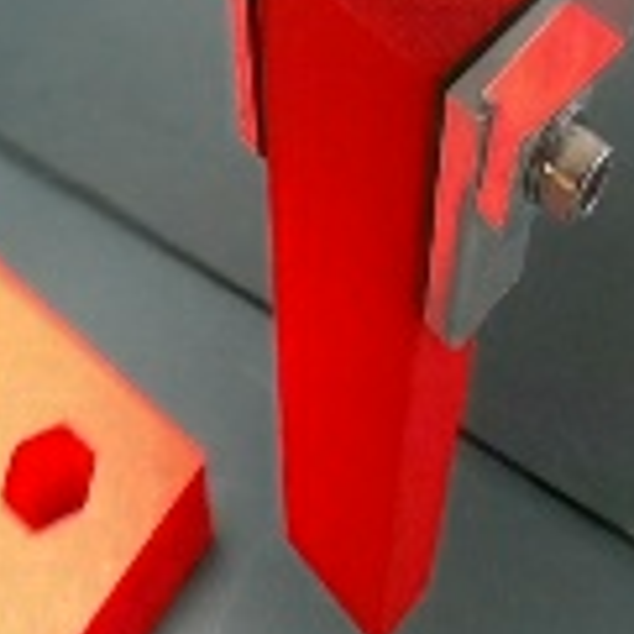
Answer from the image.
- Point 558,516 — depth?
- 0.366 m.
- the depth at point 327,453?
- 0.204 m.
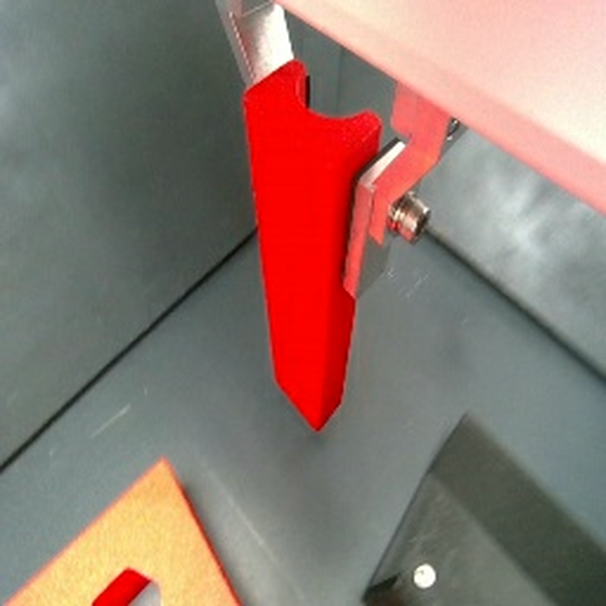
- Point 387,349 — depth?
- 0.302 m.
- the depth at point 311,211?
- 0.137 m.
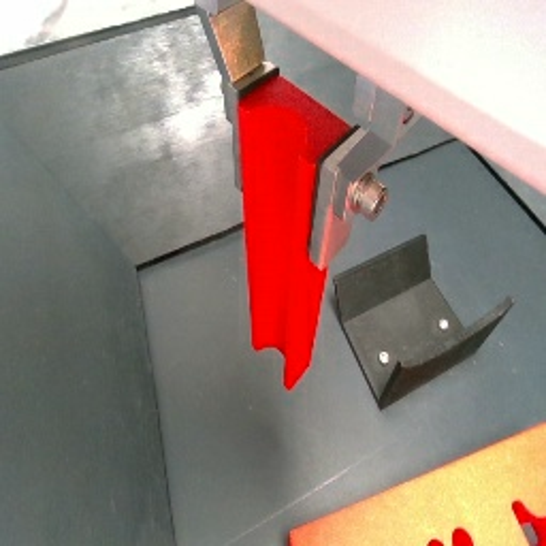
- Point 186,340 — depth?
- 0.372 m.
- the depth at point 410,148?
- 0.485 m.
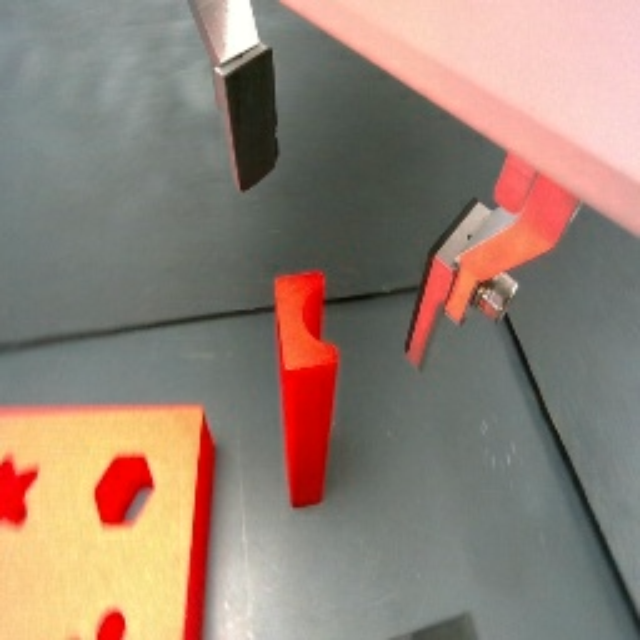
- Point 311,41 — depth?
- 0.320 m.
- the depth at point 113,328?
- 0.338 m.
